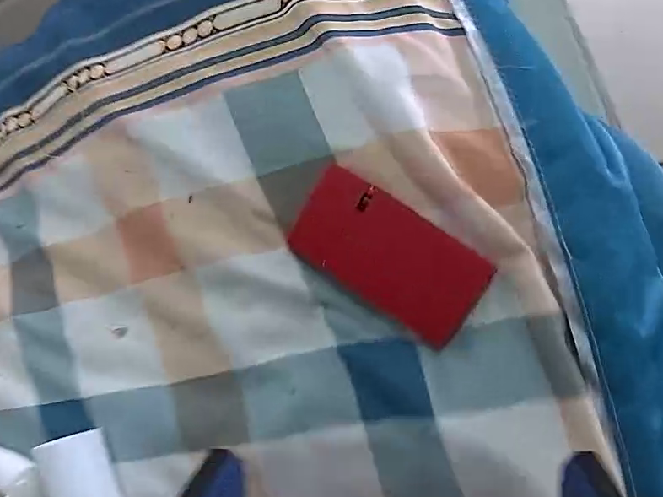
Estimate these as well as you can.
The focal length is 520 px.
- If the photo were mistakenly rotated 180 degrees and then flipped top-to-bottom, which side of centre would the white case near <5, 490> be on, right or left?
= right
- From the point of view of a person staring straight into this camera, is the white case near <5, 490> toward their right or left?
= right
